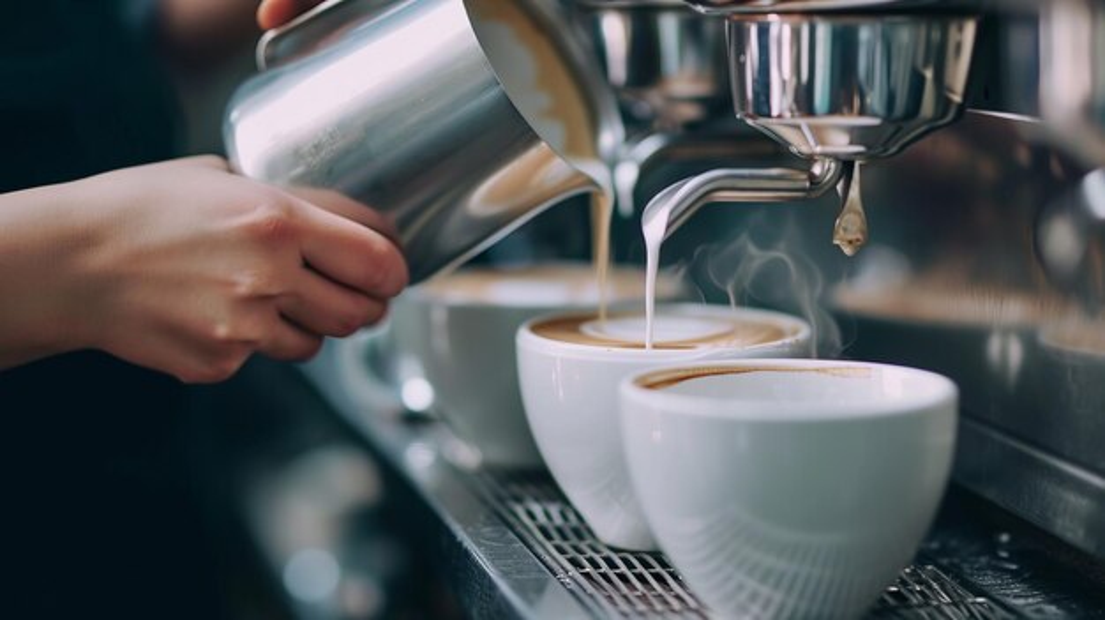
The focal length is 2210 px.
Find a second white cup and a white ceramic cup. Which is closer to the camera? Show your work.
Second white cup: at (592, 393), depth ≈ 66.1 cm
White ceramic cup: at (486, 350), depth ≈ 81.4 cm
Comparison: 66.1 < 81.4
Answer: second white cup
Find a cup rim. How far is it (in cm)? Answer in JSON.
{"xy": [784, 408], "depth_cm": 56.1}
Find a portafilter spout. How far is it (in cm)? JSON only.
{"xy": [736, 191], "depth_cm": 65.1}
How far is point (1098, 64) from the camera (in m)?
0.603
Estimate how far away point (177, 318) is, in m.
0.721
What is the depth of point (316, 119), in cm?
70.9
